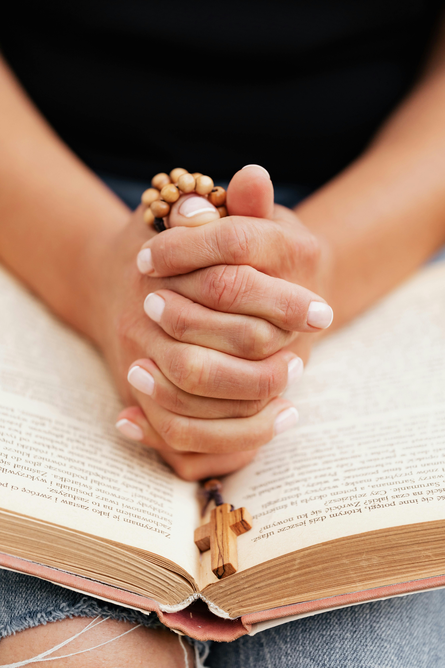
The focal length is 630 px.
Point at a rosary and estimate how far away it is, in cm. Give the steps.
Location: (173, 192)
Opposite edges: (142, 202), (223, 188)
Span in pixels = sqrt((223 - 142)**2 + (202 - 188)**2) = 82 px
Physical span ~ 3.8 cm
Depth = focal length * physical span / span in pixels = 630 * 3.8 / 82 = 29.2 cm
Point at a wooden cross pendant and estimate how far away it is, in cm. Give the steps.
Location: (223, 538)
Opposite edges: (217, 577), (229, 504)
Span in pixels = sqrt((229 - 217)**2 + (577 - 504)**2) = 74 px
Physical span ~ 3.2 cm
Depth = focal length * physical span / span in pixels = 630 * 3.2 / 74 = 27.2 cm
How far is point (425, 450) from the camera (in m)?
0.288
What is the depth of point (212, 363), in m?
0.269
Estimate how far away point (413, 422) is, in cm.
31.2
